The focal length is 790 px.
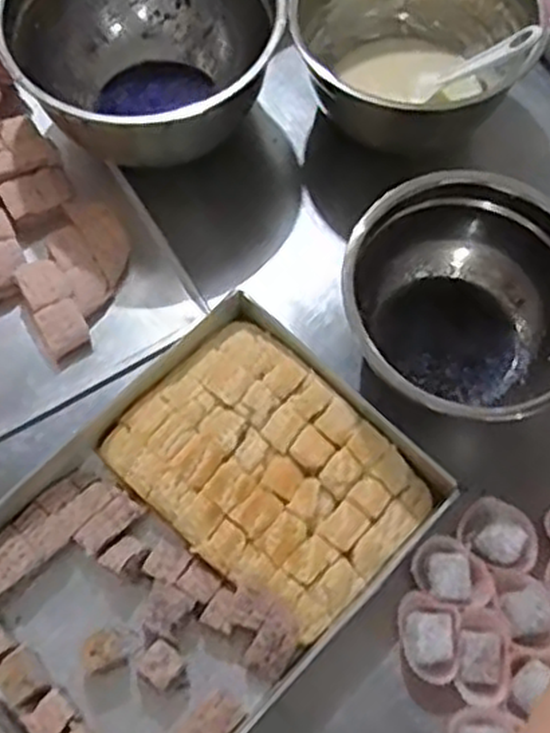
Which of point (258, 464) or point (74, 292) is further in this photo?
point (74, 292)

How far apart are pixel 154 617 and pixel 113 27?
1.570 feet

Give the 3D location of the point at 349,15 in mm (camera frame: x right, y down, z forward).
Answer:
(64, -301, 673)

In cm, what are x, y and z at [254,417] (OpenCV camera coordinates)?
(-1.5, 3.6, 54.9)

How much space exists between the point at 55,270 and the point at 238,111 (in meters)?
0.191

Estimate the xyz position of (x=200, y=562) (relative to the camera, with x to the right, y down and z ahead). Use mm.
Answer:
(-50, 132, 529)

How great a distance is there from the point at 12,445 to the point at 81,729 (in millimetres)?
202

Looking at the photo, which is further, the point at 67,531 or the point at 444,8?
the point at 444,8

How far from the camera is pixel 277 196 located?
68.4cm

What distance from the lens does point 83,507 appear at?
539 mm

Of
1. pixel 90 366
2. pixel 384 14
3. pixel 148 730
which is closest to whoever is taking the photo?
pixel 148 730

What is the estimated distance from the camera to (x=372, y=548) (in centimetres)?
52.3

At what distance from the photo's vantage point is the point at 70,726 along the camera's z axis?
0.480 m

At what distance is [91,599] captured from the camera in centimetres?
53.7

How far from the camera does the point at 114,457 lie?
0.545m

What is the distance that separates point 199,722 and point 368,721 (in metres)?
0.112

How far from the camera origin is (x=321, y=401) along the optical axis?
0.555 meters

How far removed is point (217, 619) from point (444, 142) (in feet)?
1.351

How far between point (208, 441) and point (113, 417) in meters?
0.072

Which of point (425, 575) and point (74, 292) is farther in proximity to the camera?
point (74, 292)

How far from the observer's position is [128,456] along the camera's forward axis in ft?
1.779

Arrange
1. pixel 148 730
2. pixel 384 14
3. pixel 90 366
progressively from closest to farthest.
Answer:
pixel 148 730 < pixel 90 366 < pixel 384 14

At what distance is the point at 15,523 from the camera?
1.759ft
